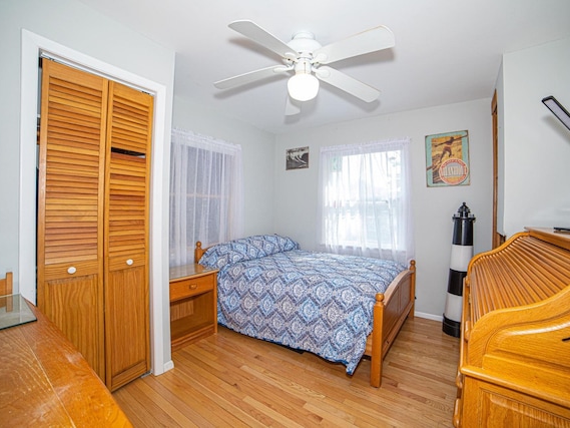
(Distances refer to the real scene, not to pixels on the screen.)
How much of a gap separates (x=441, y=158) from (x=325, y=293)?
7.20 feet

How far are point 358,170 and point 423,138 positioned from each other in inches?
34.1

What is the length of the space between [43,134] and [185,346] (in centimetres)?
199

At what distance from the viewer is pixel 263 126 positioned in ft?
12.6

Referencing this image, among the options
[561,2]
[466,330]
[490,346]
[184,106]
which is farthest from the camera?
[184,106]

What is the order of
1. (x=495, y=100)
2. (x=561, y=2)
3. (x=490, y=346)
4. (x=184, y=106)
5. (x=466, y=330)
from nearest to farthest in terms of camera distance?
(x=490, y=346) < (x=466, y=330) < (x=561, y=2) < (x=495, y=100) < (x=184, y=106)

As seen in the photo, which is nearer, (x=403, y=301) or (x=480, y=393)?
(x=480, y=393)

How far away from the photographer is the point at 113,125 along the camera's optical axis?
1742mm

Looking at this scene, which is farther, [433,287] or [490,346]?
[433,287]

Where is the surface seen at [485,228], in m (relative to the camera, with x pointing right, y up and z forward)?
(2.27, -0.16, 2.71)

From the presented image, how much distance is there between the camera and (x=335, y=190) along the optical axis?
357 cm

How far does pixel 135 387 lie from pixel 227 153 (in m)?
2.59

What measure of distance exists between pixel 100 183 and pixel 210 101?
5.83 feet

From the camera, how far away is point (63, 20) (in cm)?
153

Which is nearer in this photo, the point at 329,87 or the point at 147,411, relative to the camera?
the point at 147,411

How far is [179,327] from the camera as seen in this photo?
2598mm

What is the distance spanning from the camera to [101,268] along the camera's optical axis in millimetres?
1711

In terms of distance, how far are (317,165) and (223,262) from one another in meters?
1.99

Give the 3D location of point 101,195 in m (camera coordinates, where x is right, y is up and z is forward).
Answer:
(-1.19, 0.12, 1.70)

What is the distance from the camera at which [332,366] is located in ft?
6.93

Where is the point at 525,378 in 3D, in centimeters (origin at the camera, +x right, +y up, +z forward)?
(65, -44, 64)

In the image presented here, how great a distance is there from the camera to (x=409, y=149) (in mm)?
3047

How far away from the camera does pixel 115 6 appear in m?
1.60
